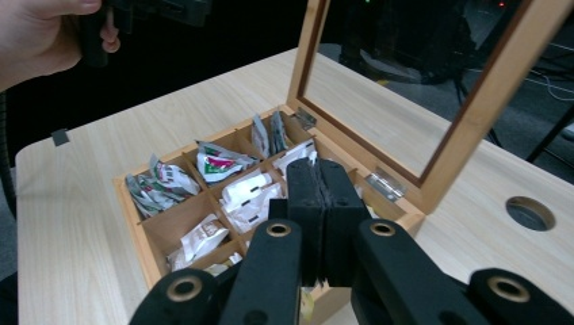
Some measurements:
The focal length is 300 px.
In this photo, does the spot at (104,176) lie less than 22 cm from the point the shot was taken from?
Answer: no
